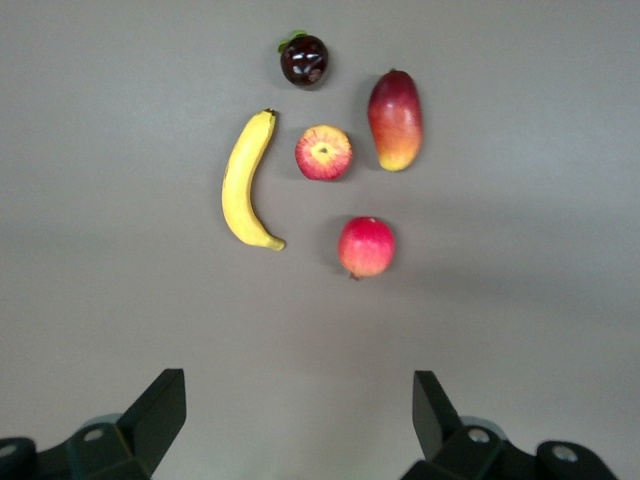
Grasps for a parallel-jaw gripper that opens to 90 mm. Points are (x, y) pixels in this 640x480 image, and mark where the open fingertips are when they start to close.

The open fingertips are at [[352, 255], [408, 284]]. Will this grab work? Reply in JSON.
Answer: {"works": false, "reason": "finger_hits_object"}

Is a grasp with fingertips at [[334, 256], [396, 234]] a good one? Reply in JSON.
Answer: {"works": true}

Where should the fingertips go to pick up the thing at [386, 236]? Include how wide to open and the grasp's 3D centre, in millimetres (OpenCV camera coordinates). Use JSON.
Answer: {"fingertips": [[333, 254], [397, 236]], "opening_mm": 90, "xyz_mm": [57, 2, 525]}

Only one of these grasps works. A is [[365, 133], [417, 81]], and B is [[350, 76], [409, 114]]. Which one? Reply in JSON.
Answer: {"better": "A", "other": "finger_hits_object"}

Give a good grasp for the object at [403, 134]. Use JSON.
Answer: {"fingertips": [[361, 129], [427, 112]]}

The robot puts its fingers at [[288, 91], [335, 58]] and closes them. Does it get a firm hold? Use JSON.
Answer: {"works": true}

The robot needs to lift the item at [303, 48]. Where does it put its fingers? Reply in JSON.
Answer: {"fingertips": [[275, 73], [333, 47]]}

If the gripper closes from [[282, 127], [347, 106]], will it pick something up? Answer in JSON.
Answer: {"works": false, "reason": "slips"}

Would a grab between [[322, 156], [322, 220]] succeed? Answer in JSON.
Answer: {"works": false, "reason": "finger_hits_object"}

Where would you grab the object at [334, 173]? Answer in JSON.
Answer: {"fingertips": [[316, 187], [333, 119]]}

